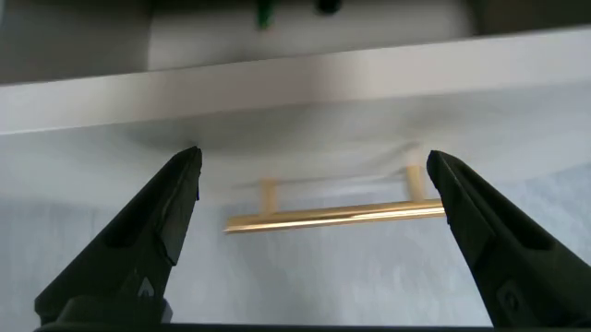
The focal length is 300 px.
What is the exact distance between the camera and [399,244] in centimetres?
62.3

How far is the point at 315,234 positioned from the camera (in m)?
0.647

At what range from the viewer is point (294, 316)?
0.619 metres

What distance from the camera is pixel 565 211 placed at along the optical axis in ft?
2.059

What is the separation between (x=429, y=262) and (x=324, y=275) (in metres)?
0.218

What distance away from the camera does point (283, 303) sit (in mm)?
626

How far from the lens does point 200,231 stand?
2.112 feet

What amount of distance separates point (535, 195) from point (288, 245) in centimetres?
53.5

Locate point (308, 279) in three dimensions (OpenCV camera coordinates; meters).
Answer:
(0.032, 0.238, 0.630)

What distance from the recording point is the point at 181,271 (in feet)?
2.130

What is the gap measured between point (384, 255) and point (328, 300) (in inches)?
5.82

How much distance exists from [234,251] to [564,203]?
0.710 meters

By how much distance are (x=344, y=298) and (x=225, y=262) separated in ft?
0.859

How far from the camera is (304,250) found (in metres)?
0.643

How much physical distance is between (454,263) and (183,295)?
568 mm

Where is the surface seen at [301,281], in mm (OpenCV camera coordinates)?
(16, 242, 631)

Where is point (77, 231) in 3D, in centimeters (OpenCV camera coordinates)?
(-50.0, 15.0, 69.4)

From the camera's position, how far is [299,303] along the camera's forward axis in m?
0.622
